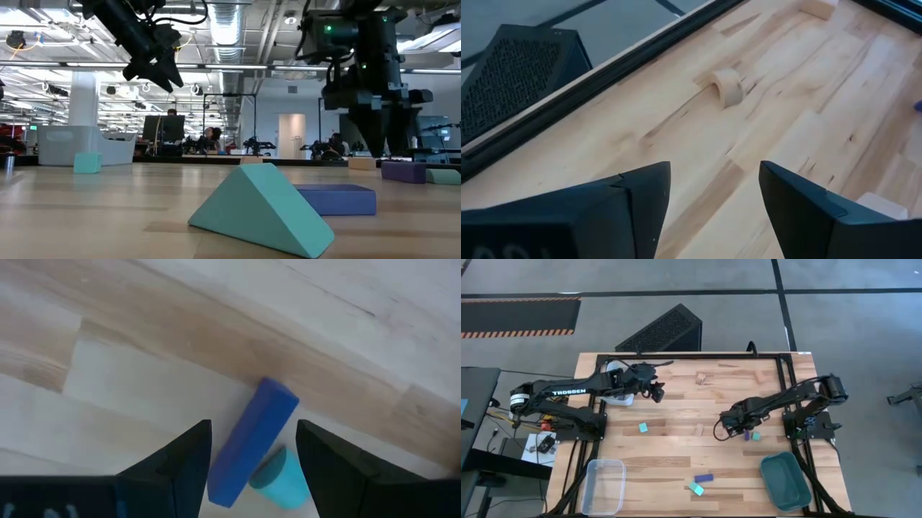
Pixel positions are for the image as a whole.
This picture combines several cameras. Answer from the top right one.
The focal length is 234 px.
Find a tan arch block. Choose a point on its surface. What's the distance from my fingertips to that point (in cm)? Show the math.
Where the fingertips would meet: at (715, 172), depth ≈ 11.0 cm
Tan arch block: at (727, 85), depth ≈ 33.1 cm
Forward = object depth - fingertip depth = 33.1 - 11.0 = 22.1 cm
Right of the fingertips ≈ 3.8 cm
Down from the fingertips ≈ -8.4 cm
Straight-line distance = √(forward² + right² + down²) = √(22.1² + 3.8² + (-8.4)²) = 23.9 cm
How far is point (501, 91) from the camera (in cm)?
65.5
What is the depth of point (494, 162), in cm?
28.1
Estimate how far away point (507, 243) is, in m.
0.036
